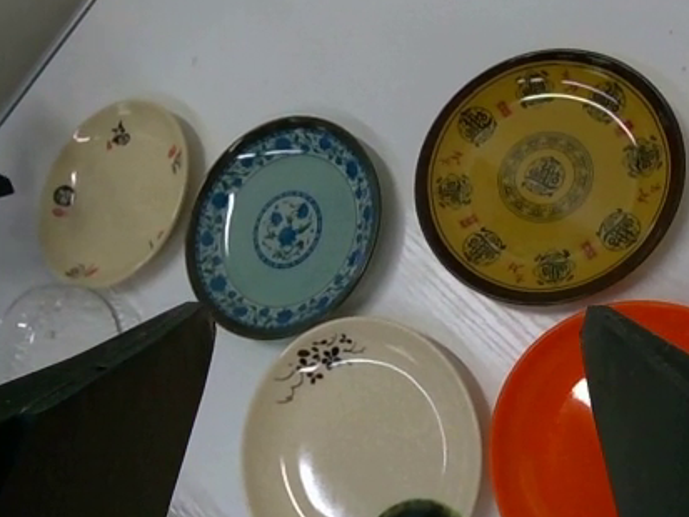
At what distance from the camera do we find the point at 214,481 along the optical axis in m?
0.43

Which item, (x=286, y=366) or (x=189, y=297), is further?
(x=189, y=297)

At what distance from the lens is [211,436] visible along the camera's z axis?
44.2 centimetres

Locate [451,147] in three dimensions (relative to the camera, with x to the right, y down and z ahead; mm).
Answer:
(66, -68, 396)

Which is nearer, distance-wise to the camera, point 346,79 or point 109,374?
point 109,374

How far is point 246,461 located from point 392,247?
6.32 inches

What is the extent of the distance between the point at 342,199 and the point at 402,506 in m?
0.19

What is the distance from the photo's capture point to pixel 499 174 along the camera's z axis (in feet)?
1.25

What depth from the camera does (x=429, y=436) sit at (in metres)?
0.37

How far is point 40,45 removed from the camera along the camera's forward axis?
2.213 ft

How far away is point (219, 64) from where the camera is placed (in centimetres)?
52.1

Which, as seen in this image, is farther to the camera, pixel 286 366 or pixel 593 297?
pixel 286 366

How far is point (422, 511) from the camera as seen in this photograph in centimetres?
35.7

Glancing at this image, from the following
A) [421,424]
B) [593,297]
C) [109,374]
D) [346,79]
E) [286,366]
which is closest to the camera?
[109,374]

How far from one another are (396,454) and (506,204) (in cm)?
15.7

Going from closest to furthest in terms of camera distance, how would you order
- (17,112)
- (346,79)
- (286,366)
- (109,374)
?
(109,374) < (286,366) < (346,79) < (17,112)

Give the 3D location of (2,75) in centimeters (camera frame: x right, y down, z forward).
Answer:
(-33.2, -17.9, 67.1)

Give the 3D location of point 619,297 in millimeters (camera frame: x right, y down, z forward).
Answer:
(146, 21, 333)

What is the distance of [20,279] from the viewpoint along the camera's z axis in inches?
22.56

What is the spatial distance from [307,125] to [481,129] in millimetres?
122

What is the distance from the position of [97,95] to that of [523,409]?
1.477 ft

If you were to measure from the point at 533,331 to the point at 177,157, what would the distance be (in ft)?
0.99

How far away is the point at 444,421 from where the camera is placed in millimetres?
365
